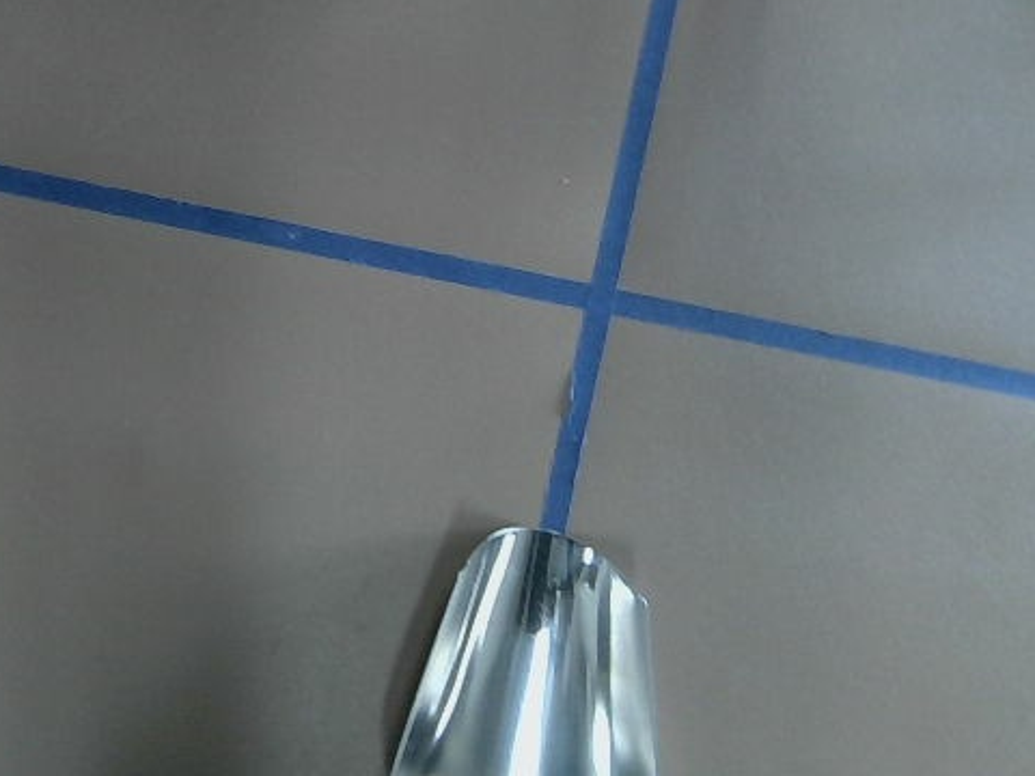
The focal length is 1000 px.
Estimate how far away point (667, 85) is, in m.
0.379
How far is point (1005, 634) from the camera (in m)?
0.387
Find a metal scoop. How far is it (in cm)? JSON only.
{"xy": [535, 688], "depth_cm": 35.5}
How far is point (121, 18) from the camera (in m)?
0.367
